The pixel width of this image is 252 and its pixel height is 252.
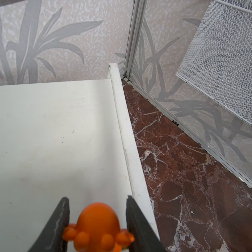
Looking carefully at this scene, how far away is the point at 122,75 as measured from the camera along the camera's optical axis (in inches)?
29.25

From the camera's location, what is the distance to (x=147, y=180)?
0.478 meters

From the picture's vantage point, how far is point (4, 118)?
0.141m

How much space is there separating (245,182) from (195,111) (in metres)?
0.272

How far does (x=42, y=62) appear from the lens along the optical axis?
1.338 feet

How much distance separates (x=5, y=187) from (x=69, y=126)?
0.079 metres

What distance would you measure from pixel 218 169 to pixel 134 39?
1.820 ft

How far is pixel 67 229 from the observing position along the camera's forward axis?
70 mm

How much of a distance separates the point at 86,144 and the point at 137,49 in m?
0.622

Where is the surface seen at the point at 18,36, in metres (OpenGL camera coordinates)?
(-0.279, 0.218, -0.320)

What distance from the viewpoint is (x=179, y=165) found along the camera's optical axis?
1.722ft

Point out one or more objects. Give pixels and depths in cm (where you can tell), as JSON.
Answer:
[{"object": "orange-headed figurine", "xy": [97, 223], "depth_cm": 7.3}, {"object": "wire mesh basket", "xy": [247, 54]}]

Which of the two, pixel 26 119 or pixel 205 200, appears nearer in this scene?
pixel 26 119

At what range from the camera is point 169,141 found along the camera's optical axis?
567 mm

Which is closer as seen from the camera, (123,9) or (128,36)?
(123,9)

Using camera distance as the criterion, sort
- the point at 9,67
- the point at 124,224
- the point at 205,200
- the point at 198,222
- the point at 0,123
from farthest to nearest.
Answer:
the point at 205,200, the point at 198,222, the point at 9,67, the point at 0,123, the point at 124,224

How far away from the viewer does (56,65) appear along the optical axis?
45.1cm

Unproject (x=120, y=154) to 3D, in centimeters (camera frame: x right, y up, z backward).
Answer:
(-0.7, -2.7, -14.5)
